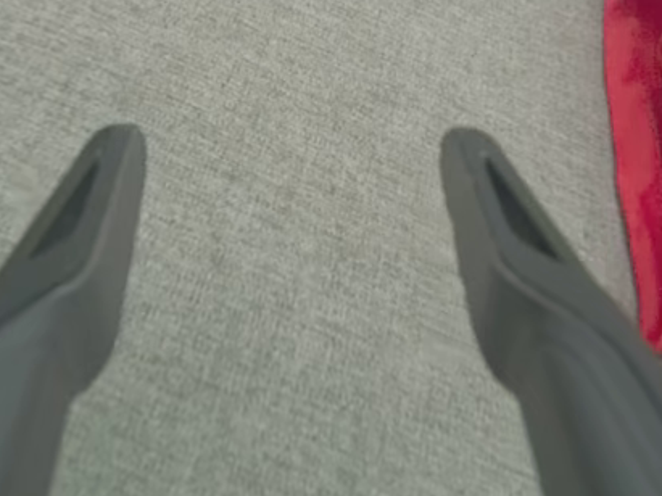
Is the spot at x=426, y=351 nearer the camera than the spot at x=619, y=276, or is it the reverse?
the spot at x=426, y=351

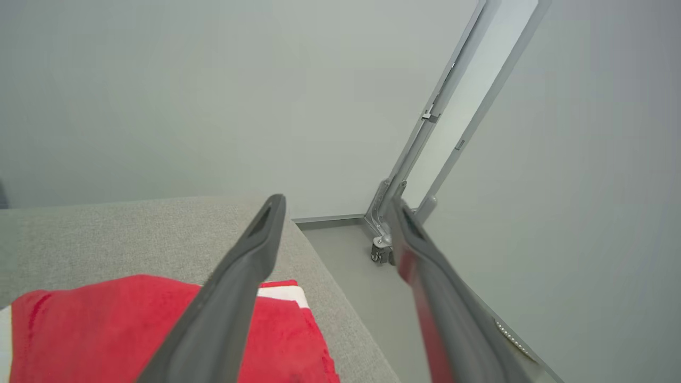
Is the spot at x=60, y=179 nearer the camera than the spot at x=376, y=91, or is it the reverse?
the spot at x=60, y=179

